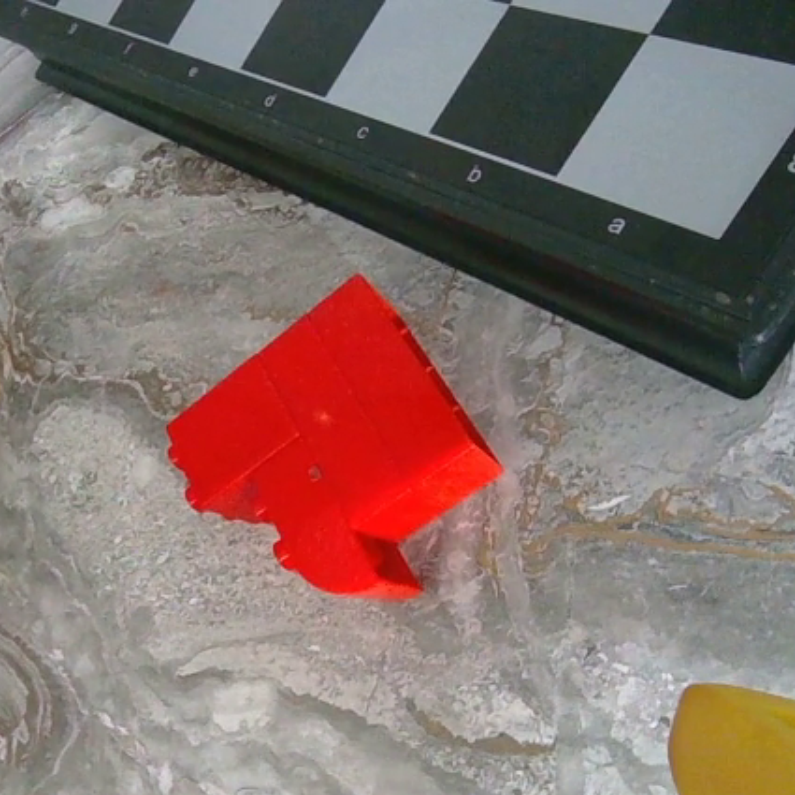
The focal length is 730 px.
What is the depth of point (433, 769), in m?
0.196
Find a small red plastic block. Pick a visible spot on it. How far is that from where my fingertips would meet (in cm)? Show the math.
Where the fingertips would meet: pixel (313, 726), depth ≈ 9.3 cm
Small red plastic block: pixel (333, 434), depth ≈ 19.9 cm
Forward = object depth - fingertip depth = 19.9 - 9.3 = 10.6 cm
Right of the fingertips ≈ 0.7 cm
Down from the fingertips ≈ -3.9 cm
Distance = sqrt(forward^2 + right^2 + down^2) = sqrt(10.6^2 + 0.7^2 + (-3.9)^2) = 11.3 cm
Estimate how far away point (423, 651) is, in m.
0.205
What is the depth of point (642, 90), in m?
0.171
